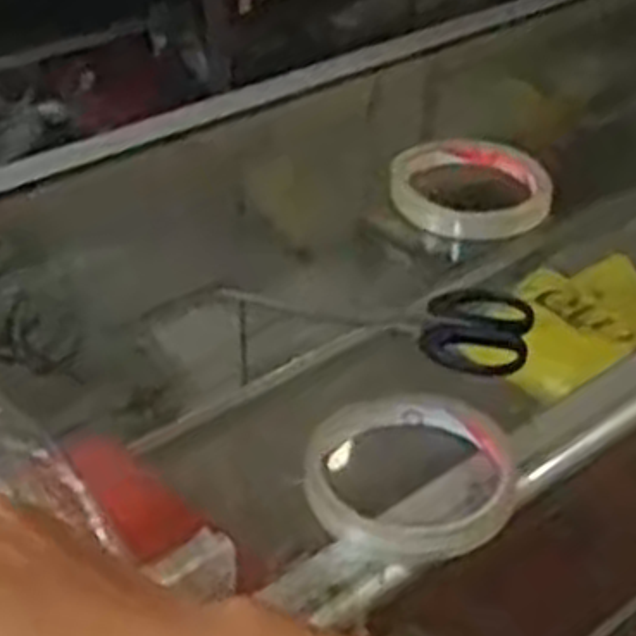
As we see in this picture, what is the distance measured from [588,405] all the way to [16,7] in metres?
1.610

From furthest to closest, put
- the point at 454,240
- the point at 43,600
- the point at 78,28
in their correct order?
the point at 78,28
the point at 454,240
the point at 43,600

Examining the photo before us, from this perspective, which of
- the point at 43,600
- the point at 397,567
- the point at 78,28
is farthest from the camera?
the point at 78,28

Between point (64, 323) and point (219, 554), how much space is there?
2138 millimetres

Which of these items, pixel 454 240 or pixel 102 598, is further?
pixel 454 240

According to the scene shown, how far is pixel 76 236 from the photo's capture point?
252.2 cm

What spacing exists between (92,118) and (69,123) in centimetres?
4.1

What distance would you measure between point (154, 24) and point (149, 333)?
62.9 centimetres

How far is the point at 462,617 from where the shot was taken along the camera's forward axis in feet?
3.610

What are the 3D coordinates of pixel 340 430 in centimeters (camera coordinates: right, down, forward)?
(1.0, 4.9, 56.6)

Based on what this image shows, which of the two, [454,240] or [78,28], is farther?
[78,28]

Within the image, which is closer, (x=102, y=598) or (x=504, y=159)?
(x=102, y=598)

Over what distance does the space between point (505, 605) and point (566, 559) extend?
76mm

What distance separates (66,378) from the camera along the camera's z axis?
2.581 meters

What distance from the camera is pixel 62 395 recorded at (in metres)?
2.582

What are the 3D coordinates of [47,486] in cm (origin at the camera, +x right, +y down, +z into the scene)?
(-9.2, 5.7, 45.6)

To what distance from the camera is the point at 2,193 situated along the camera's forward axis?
2514mm

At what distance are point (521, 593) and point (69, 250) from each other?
1627mm

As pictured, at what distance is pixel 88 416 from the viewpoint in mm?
2577

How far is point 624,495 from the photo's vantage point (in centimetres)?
99.0

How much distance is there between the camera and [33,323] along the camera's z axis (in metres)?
2.563

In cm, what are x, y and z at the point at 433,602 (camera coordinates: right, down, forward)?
(10.0, 24.2, 110.3)

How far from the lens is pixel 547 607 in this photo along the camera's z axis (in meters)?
1.077
